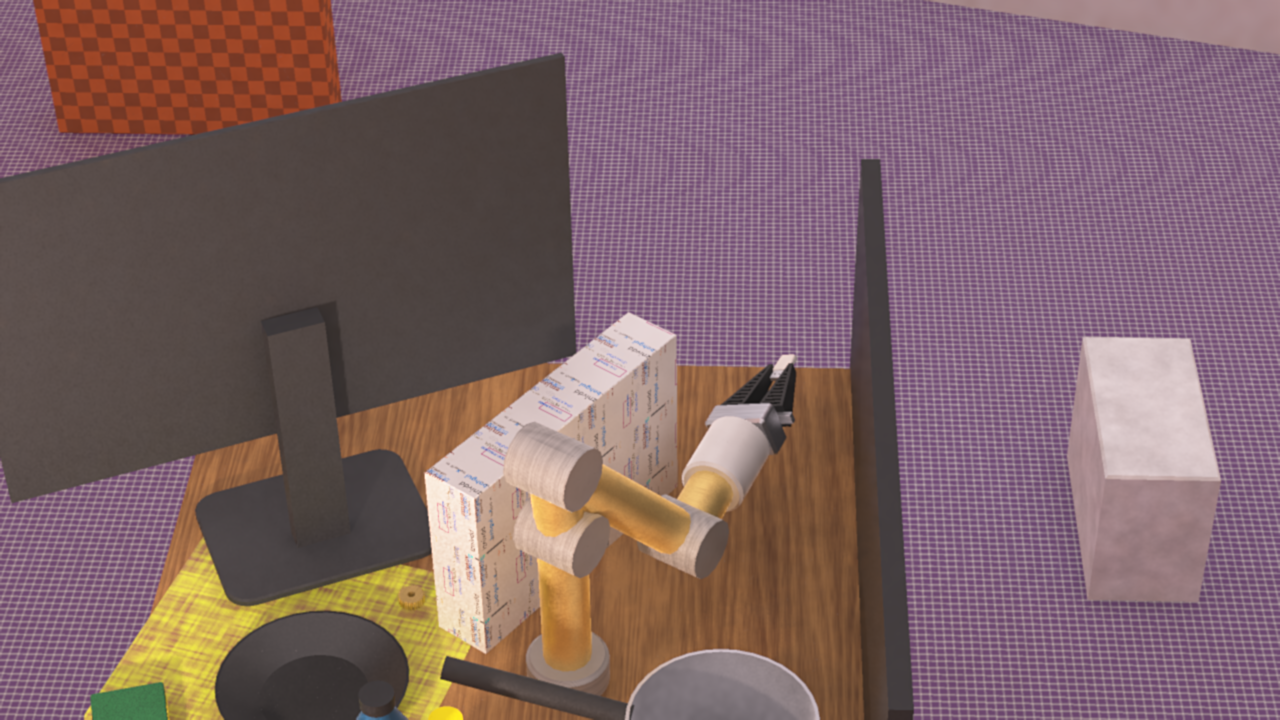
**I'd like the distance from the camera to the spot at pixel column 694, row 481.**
2.27 meters

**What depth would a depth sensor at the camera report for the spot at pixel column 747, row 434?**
2.30 meters

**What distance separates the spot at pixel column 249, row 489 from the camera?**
2.45 meters

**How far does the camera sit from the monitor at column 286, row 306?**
2.24 meters

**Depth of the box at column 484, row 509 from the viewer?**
2.18 meters

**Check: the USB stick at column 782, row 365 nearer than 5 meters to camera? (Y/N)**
Y

